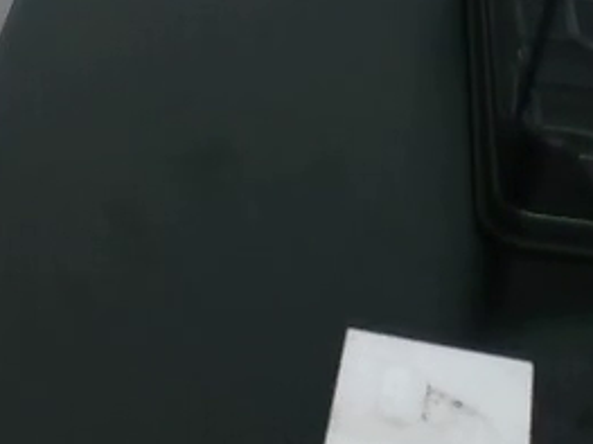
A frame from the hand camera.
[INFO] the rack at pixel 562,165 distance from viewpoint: 44.9cm
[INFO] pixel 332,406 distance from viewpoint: 40.2cm
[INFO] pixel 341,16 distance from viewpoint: 56.8cm
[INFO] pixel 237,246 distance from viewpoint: 45.3cm
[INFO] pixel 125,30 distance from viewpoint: 54.5cm
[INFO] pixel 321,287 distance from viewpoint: 44.1cm
